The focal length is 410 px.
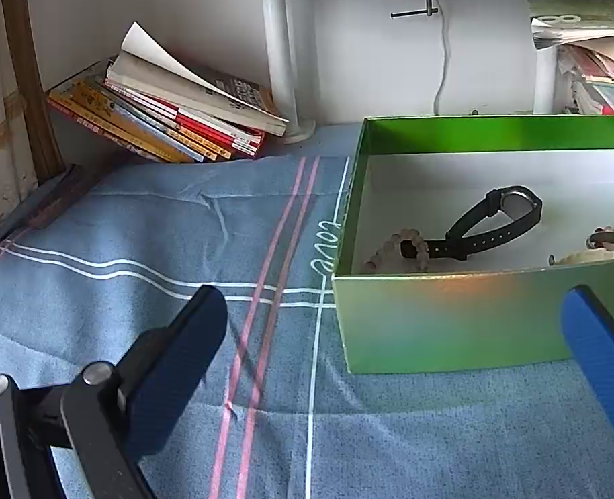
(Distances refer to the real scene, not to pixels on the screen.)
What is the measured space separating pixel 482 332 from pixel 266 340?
129 millimetres

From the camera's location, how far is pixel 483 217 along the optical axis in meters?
0.295

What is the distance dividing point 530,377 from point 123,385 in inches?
7.79

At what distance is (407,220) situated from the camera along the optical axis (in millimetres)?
325

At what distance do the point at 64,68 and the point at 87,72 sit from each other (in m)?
0.038

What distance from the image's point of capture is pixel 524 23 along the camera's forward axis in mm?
442

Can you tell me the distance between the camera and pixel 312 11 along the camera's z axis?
1.609 feet

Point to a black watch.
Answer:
[492, 217]

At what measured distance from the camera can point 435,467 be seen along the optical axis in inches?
6.58

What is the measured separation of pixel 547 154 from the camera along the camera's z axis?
1.031 feet

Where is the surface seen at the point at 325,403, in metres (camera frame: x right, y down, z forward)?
(0.007, 0.083, 0.209)

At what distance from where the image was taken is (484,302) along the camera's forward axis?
171 millimetres

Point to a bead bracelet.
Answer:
[396, 251]

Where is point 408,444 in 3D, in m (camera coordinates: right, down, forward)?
(0.044, 0.097, 0.181)

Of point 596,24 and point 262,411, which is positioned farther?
point 596,24

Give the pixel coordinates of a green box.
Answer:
[540,321]

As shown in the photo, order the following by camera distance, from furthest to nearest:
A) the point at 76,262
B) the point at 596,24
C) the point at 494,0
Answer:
the point at 494,0 > the point at 76,262 > the point at 596,24

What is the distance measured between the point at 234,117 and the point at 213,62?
17.4 centimetres

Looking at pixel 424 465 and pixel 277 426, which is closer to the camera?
pixel 424 465

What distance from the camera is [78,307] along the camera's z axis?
294mm
